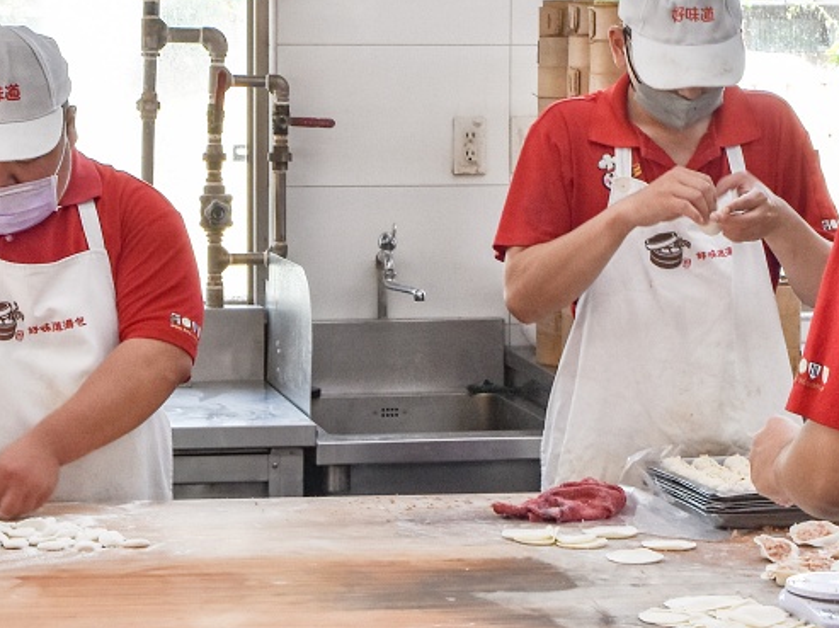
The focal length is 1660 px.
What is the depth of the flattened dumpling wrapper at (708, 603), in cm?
206.4
